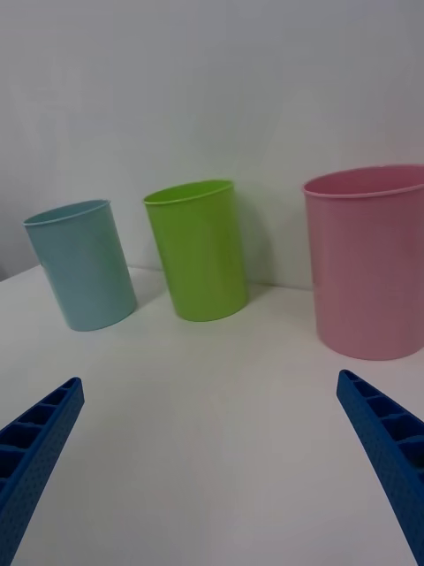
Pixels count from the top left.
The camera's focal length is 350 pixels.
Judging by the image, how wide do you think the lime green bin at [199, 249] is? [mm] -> 143 mm
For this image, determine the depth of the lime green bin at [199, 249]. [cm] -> 54.6 cm
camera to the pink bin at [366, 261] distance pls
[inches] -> 14.8 in
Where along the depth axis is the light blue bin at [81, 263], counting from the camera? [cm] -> 60.3 cm
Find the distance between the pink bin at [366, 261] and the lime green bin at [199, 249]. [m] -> 0.253 m
